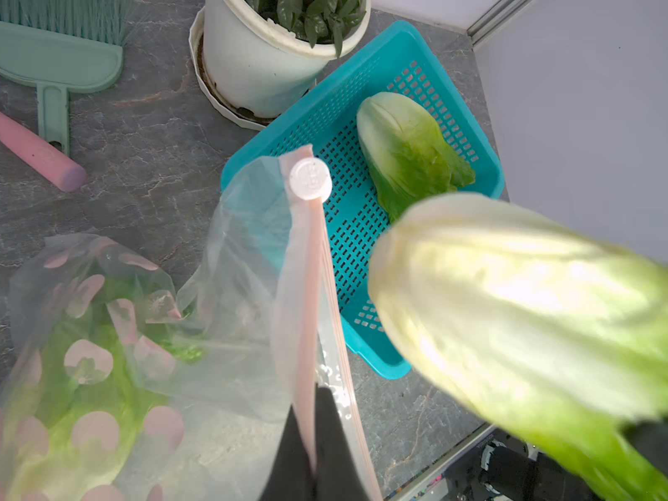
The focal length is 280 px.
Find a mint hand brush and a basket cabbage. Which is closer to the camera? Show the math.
Mint hand brush: at (48, 56), depth ≈ 27.7 cm
Basket cabbage: at (408, 152), depth ≈ 34.9 cm
Compare the depths: 27.7 < 34.9
Closer: mint hand brush
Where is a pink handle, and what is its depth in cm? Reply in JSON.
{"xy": [26, 145], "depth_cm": 24.1}
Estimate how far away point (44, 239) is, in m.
0.263
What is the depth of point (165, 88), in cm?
32.8
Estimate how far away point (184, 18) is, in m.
0.347
